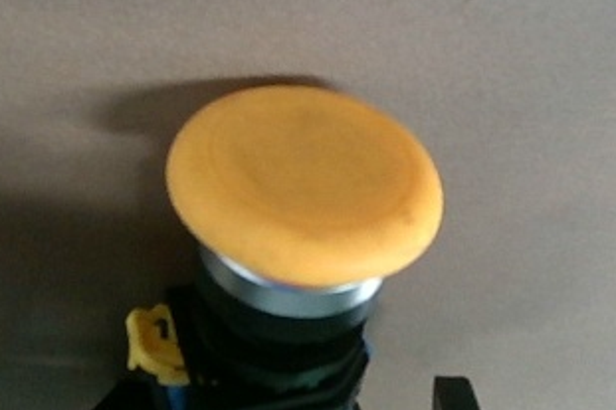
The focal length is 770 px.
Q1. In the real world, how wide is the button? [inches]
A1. 1.5 inches

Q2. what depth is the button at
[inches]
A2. 4.0 inches

